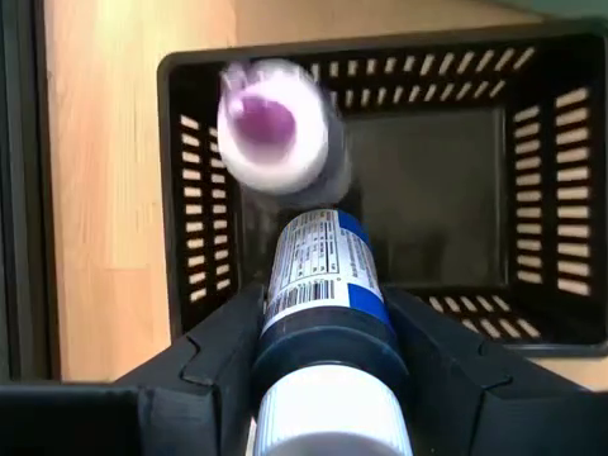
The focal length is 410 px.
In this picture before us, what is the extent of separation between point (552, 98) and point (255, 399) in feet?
0.513

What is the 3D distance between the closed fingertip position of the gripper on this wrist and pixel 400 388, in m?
0.036

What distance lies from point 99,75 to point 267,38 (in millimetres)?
87

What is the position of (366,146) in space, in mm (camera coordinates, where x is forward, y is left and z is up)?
(194, -29, 38)

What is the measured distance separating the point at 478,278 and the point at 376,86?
98 millimetres

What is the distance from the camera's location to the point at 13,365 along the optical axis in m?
0.193

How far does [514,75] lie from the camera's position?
165 millimetres

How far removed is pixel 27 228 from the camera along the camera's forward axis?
192 mm

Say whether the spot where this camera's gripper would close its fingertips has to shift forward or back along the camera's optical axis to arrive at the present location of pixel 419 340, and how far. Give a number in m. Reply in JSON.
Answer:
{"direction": "back", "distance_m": 0.031}

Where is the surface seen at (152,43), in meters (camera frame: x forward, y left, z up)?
(0.199, 0.075, 0.091)

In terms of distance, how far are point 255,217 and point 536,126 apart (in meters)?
0.127

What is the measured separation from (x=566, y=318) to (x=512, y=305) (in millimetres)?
23

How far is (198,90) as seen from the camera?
161 mm

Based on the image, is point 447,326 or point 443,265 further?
point 443,265

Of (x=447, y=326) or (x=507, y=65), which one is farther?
(x=507, y=65)

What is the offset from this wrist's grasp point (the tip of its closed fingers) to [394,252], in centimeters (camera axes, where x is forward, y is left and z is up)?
(8.5, -3.8, 0.9)

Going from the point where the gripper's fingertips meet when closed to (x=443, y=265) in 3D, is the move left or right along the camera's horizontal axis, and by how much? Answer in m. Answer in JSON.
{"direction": "right", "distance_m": 0.061}

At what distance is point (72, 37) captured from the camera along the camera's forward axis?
0.656ft

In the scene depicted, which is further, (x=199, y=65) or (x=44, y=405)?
(x=199, y=65)

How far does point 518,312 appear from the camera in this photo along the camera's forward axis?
0.172 m

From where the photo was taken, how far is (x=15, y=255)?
192 mm

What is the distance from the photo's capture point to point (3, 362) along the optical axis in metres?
0.192

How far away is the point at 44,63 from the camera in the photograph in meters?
0.201

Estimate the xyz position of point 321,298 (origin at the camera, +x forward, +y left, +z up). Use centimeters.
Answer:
(8.1, -0.3, -1.4)

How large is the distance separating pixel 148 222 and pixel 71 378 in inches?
3.67

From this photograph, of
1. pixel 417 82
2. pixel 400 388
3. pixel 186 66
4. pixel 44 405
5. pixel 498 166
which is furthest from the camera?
pixel 498 166

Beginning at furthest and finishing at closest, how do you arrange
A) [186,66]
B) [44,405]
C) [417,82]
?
[417,82] > [186,66] > [44,405]
